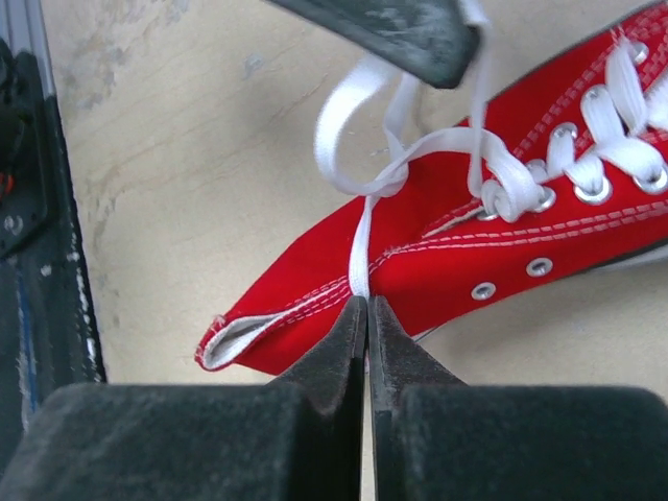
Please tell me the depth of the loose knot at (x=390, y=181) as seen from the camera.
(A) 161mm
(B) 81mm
A

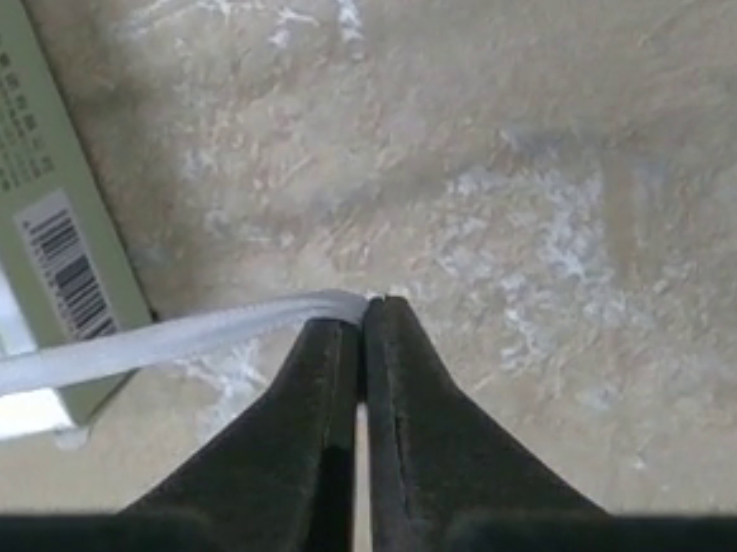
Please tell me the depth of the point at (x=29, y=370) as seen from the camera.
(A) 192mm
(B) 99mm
A

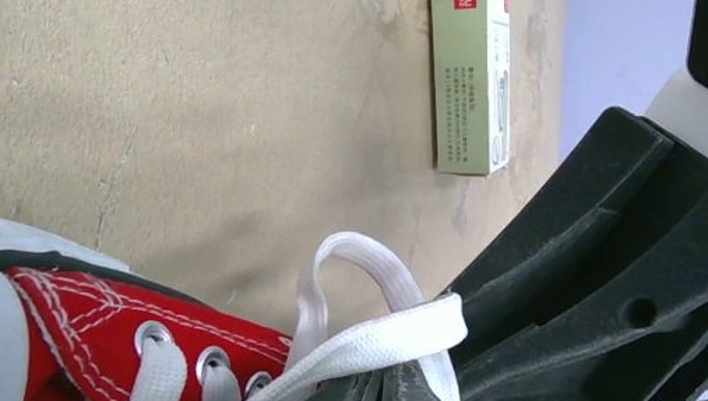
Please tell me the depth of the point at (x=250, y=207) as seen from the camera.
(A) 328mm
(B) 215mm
B

